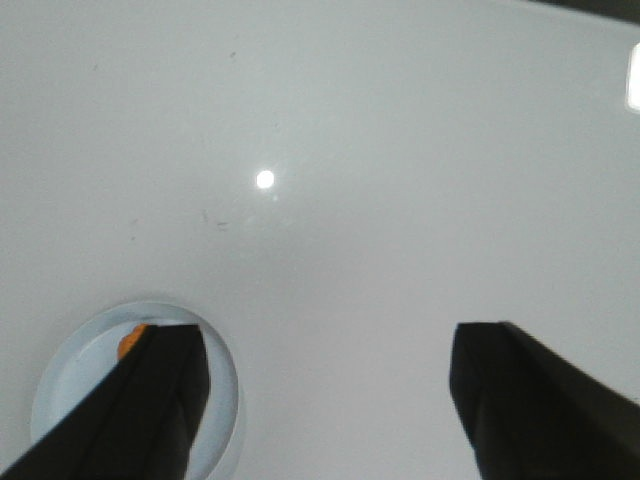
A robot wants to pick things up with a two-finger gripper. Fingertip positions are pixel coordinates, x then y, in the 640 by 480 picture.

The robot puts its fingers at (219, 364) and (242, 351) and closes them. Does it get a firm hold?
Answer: Yes

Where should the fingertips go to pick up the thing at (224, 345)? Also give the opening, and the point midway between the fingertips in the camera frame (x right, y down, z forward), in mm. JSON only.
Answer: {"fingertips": [[215, 361], [243, 346]], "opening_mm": 29, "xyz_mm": [-83, 120, 472]}

